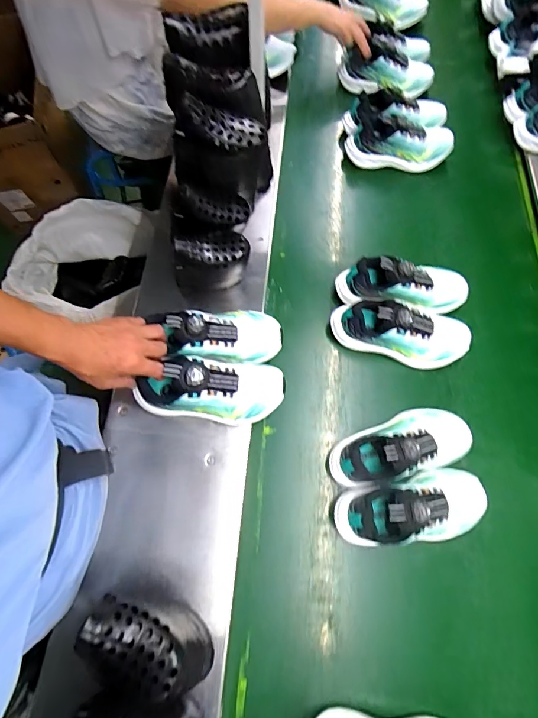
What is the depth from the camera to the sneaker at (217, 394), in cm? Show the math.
Edge pixels: (135, 383), (283, 399)
Real size across the line of sight ~ 22.8 cm
Apparent size = sqrt((283 - 135)**2 + (399 - 383)**2) = 149 px
Focal length ~ 380 px
Distance = focal length * real size / apparent size = 380 * 22.8 / 149 = 58.1 cm
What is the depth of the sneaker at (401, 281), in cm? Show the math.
Edge pixels: (335, 278), (469, 292)
Real size across the line of sight ~ 24.6 cm
Apparent size = sqrt((469 - 335)**2 + (292 - 278)**2) = 135 px
Distance = focal length * real size / apparent size = 380 * 24.6 / 135 = 69.2 cm
